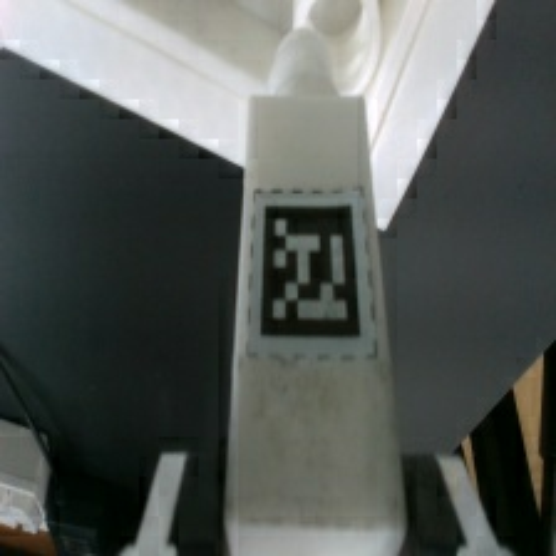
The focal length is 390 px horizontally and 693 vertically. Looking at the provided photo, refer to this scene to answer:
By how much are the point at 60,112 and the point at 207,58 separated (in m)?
0.095

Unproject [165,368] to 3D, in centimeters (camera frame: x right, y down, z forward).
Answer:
(-9.0, 4.1, 30.3)

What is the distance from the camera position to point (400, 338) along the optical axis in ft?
0.885

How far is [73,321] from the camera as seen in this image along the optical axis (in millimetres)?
281

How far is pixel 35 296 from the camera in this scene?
0.887ft

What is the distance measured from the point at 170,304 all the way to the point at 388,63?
17.6 cm

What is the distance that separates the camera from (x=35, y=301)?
27.3 centimetres

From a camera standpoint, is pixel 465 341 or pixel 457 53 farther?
pixel 465 341

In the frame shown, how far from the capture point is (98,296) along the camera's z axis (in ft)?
0.875

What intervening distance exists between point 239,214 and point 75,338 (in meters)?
0.151

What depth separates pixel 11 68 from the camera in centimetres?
19.0

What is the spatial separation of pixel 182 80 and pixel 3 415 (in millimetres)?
305

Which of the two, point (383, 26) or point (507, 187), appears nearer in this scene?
point (383, 26)

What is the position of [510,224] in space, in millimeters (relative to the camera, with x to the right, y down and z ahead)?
(126, -15, 218)

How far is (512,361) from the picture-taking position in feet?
0.897

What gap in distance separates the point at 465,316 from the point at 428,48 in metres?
0.144

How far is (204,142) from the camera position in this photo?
0.549ft

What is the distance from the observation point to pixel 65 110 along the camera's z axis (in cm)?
20.0

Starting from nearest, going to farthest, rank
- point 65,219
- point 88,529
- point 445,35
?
point 445,35 < point 65,219 < point 88,529

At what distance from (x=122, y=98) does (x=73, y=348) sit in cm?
18.0

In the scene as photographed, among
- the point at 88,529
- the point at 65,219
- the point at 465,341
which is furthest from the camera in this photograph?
the point at 88,529

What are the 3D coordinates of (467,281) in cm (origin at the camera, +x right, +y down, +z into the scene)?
(11.4, 0.3, 24.1)

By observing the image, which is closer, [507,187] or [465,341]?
[507,187]
